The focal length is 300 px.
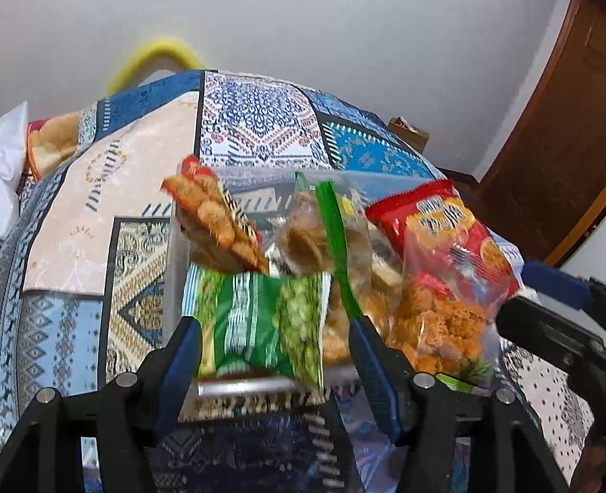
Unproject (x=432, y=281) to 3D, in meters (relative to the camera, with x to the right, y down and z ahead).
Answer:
(0.078, 0.021, 0.166)

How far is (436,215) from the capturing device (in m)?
0.204

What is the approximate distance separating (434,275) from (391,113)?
1.475 metres

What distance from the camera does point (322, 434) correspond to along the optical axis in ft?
0.559

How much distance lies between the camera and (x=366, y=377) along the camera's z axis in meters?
0.093

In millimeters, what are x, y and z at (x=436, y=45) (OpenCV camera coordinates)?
(691, -990, 1112)

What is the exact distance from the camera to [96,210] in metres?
0.229

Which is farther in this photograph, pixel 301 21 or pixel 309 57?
pixel 309 57

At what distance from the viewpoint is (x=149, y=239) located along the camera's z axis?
23.9cm

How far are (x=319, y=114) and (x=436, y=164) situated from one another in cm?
167.1

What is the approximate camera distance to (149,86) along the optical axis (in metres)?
0.398

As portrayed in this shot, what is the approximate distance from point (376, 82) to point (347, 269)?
1.393m

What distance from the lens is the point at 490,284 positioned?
0.577ft

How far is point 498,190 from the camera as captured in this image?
1751 millimetres

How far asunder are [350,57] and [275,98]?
0.986 metres

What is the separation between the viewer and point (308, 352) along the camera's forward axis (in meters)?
0.122

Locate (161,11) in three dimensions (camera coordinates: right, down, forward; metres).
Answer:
(-0.493, -0.869, 0.738)

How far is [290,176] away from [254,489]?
0.283 metres

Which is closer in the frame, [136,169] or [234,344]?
[234,344]

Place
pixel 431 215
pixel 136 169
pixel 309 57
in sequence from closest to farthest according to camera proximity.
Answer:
pixel 431 215
pixel 136 169
pixel 309 57

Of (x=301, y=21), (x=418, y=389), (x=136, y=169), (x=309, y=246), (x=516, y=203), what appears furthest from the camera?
(x=516, y=203)

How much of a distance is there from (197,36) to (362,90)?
2.588 ft

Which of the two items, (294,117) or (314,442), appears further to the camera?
(294,117)
